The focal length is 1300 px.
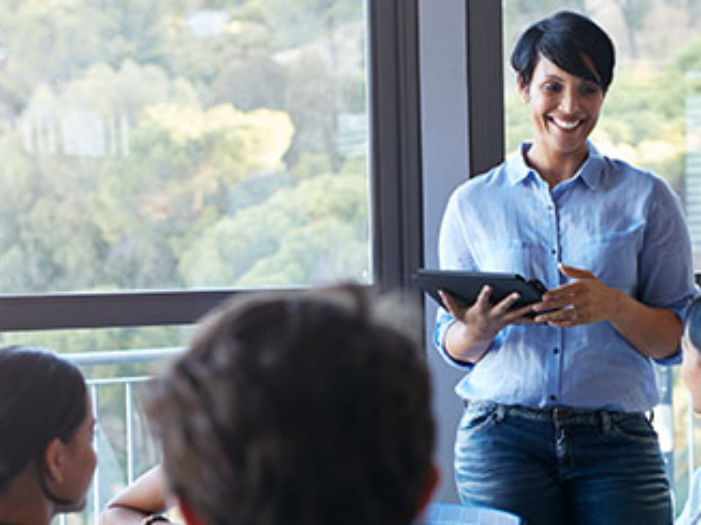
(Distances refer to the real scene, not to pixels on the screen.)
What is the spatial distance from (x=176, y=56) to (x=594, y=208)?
1.18 meters

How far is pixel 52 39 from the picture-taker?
10.3ft

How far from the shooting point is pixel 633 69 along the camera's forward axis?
12.0ft

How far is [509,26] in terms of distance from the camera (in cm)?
347

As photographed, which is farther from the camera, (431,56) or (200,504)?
(431,56)

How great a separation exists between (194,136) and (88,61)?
31 cm

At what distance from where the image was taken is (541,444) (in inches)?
99.1

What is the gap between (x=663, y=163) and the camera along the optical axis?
146 inches

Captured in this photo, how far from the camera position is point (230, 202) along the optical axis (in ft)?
10.9

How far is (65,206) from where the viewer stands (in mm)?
3182

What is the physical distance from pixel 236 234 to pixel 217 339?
2345 mm

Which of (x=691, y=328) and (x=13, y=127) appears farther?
(x=13, y=127)

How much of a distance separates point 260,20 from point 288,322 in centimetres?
243

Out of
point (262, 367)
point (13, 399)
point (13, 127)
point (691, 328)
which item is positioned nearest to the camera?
point (262, 367)

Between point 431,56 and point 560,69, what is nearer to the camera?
point 560,69

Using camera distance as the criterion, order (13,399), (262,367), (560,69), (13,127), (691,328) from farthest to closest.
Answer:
(13,127), (560,69), (691,328), (13,399), (262,367)

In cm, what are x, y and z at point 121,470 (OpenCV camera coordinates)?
(-58, 53, 338)

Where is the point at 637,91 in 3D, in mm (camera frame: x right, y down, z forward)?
(818, -491, 3662)

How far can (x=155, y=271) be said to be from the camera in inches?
129

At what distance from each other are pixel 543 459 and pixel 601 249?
0.44 m

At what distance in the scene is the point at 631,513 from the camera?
2.47m

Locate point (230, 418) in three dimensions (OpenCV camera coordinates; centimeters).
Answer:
(-8, 11, 94)

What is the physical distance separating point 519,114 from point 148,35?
3.21 ft
